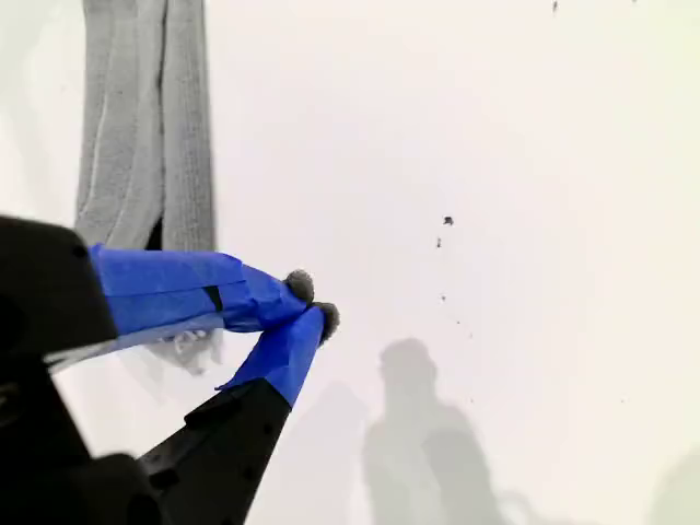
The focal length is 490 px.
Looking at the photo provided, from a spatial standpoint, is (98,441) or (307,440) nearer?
(307,440)

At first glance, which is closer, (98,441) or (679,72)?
(679,72)

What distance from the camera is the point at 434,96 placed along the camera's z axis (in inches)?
7.47

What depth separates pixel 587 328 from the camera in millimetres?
148

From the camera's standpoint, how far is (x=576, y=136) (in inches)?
6.18

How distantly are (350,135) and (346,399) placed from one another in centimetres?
11.1

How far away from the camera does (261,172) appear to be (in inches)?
9.71

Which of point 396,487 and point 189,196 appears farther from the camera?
point 189,196

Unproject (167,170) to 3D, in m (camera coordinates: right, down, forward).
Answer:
(-0.115, -0.057, 0.306)

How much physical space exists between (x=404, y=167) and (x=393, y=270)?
0.041 metres

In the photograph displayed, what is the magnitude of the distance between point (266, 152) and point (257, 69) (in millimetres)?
49

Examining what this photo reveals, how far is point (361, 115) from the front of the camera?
21.0 cm

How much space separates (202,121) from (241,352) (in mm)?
138

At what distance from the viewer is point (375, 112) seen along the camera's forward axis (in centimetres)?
20.6

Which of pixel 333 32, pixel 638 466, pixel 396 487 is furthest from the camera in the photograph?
pixel 333 32

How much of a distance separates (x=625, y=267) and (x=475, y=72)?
8.6 centimetres

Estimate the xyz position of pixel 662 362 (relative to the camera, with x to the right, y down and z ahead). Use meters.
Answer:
(0.085, 0.028, 0.136)

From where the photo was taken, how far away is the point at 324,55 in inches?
9.03

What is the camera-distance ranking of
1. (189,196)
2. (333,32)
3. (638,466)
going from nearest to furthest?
(638,466)
(333,32)
(189,196)

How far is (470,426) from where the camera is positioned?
0.540ft

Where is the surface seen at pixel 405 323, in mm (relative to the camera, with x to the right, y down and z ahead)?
(19, 23, 186)

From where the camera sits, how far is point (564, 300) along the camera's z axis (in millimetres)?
153

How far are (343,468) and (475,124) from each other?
5.49 inches
